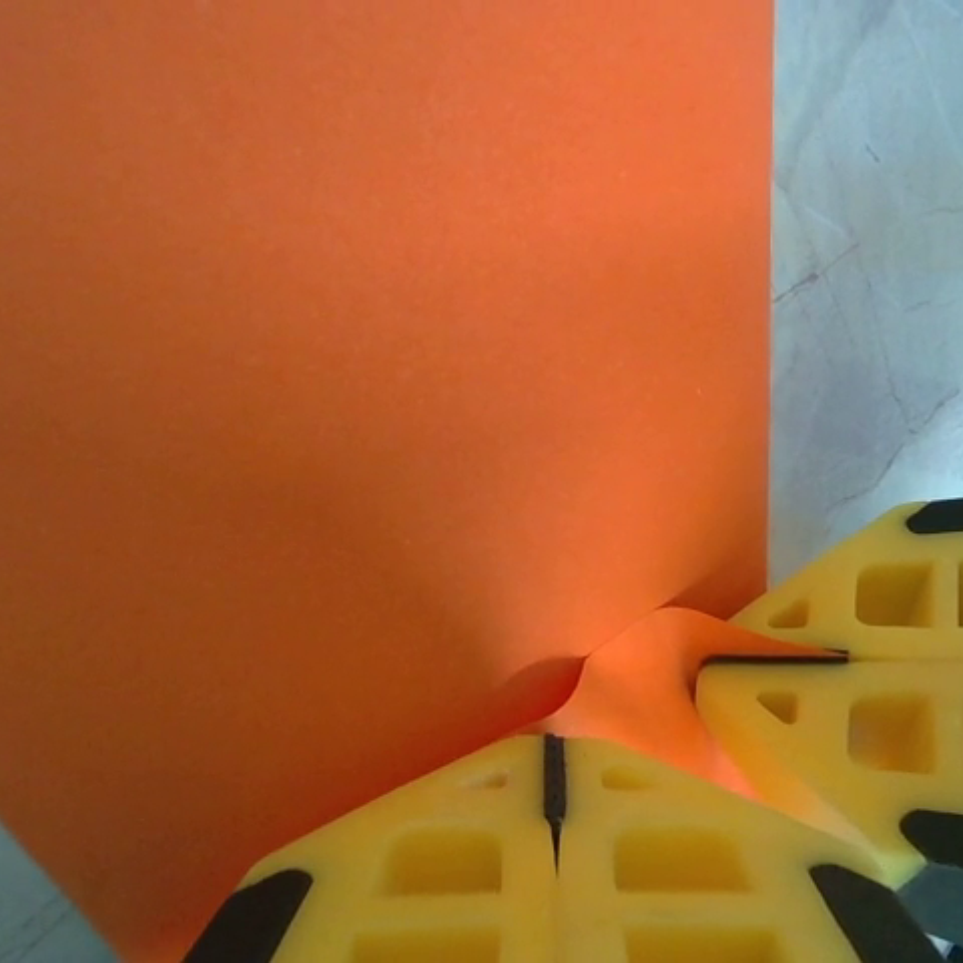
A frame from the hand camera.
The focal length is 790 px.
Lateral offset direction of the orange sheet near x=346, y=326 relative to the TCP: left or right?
left

